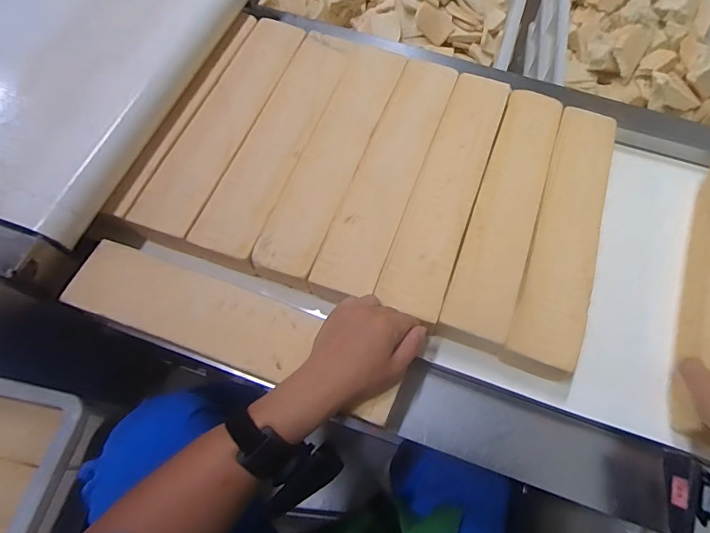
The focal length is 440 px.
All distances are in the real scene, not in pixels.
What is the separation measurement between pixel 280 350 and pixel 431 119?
0.347 meters

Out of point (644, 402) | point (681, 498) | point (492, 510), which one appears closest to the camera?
point (681, 498)

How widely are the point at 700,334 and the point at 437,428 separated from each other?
30.7 cm

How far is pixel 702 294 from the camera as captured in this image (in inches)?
17.97

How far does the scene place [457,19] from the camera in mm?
808

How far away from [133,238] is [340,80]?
0.330m

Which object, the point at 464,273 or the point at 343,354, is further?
the point at 464,273

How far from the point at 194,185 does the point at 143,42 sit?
23.3 cm

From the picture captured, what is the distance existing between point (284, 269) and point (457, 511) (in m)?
0.376

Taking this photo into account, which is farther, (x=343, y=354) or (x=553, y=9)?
(x=553, y=9)

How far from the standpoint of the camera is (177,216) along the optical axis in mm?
515

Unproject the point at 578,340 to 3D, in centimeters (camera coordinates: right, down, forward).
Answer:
(23.9, 7.9, 44.6)

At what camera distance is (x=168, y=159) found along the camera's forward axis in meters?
0.552

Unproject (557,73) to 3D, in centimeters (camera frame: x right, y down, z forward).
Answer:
(47.1, -44.8, 97.2)

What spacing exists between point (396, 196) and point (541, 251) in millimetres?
181

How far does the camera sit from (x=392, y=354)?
404mm

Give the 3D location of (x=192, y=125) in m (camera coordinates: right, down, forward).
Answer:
(-0.200, -0.175, 0.566)

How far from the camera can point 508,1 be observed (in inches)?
35.11

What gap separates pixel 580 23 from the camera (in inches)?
40.03

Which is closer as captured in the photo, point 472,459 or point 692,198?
point 472,459

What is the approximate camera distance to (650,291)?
1.697 ft

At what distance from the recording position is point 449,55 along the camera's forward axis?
78.7 centimetres

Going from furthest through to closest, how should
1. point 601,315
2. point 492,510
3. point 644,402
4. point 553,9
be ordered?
point 553,9
point 492,510
point 601,315
point 644,402
